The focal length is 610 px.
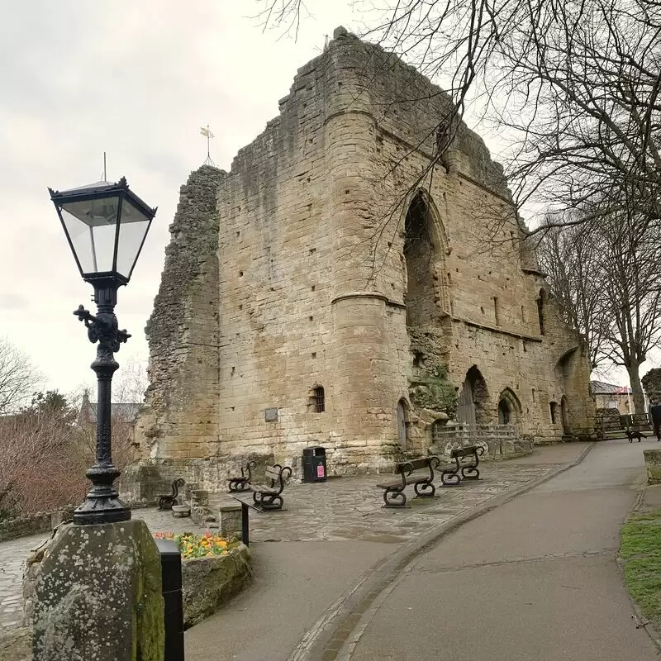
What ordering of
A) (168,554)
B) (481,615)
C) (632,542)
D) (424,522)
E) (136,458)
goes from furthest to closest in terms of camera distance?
1. (136,458)
2. (424,522)
3. (632,542)
4. (481,615)
5. (168,554)

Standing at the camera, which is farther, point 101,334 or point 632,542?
point 632,542

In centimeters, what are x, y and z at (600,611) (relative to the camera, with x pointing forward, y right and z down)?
(443, 197, 205)

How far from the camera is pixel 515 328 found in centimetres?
2536

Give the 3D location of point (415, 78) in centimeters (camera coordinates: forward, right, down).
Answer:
(516, 72, -215)

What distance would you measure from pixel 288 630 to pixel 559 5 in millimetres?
5146

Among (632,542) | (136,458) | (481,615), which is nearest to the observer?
(481,615)

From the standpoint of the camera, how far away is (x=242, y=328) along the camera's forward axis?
2152 centimetres

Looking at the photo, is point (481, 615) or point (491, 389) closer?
point (481, 615)

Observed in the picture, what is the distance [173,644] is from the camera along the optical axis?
2998 mm

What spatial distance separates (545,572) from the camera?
18.3 feet

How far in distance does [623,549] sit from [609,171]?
444cm

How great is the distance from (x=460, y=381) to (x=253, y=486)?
35.5ft

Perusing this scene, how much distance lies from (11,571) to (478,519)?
623cm

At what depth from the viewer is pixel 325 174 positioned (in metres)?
19.5

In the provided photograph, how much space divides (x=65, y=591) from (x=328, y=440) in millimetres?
15320

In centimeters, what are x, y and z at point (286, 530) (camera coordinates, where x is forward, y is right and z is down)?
(868, -63, 287)

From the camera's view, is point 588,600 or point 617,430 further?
point 617,430

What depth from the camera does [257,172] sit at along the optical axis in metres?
22.2

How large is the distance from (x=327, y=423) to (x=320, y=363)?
1.85 meters

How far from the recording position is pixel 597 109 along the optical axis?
23.6 feet

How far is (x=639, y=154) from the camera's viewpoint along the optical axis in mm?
5930

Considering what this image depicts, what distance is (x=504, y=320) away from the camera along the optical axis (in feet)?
80.9
